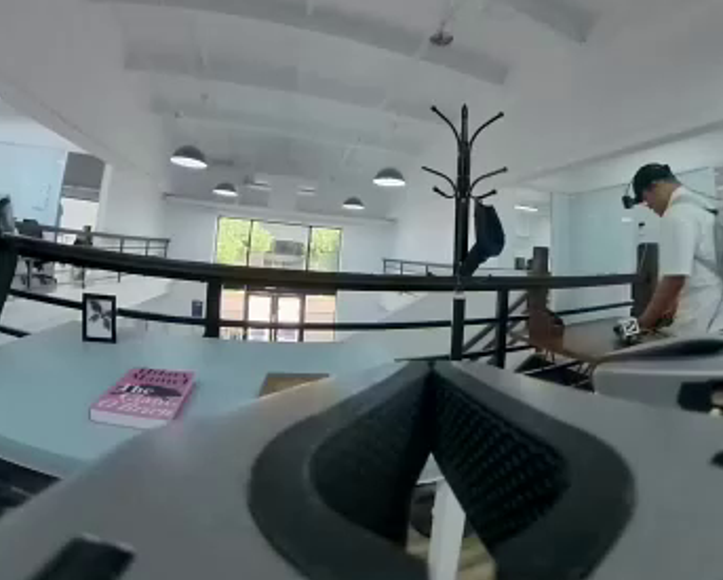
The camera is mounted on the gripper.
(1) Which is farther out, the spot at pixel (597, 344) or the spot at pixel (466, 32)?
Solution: Farther: the spot at pixel (466, 32)
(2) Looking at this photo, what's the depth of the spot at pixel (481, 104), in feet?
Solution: Estimated at 13.1 feet.
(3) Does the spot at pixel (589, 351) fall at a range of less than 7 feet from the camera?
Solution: Yes
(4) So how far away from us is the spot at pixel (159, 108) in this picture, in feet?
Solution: The camera is 15.7 feet from the spot at pixel (159, 108).
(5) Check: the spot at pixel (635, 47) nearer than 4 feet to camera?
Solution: No
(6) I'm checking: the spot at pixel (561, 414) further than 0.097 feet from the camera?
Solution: Yes
